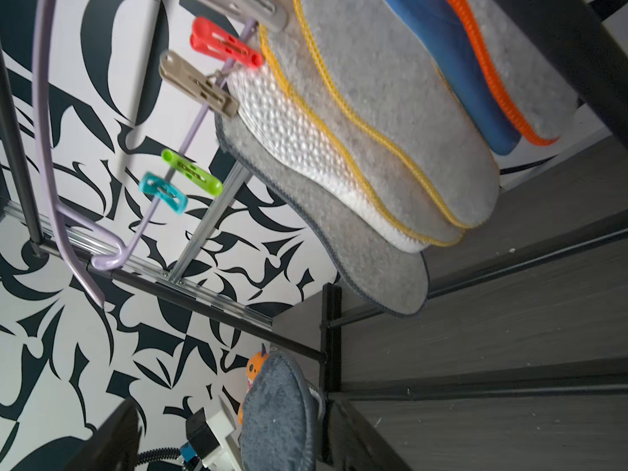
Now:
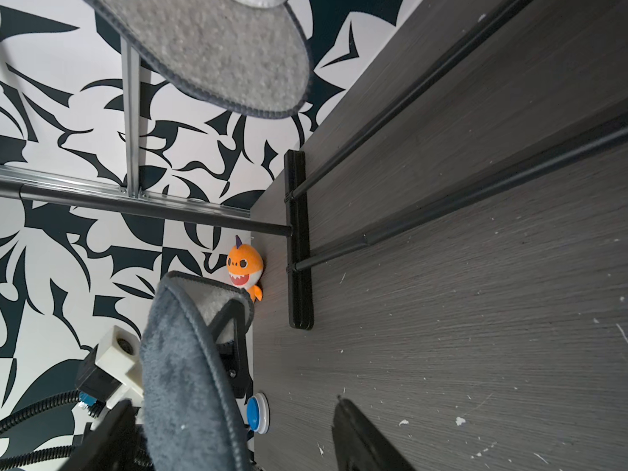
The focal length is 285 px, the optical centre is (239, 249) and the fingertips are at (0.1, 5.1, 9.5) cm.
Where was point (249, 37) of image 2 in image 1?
[397, 267]
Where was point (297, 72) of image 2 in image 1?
[420, 290]
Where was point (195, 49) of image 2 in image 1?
[368, 270]
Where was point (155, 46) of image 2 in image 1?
[347, 266]
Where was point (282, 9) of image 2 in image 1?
[418, 254]
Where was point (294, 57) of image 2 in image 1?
[420, 282]
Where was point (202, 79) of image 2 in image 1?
[367, 288]
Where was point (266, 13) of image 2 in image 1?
[409, 255]
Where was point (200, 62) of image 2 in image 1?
[368, 278]
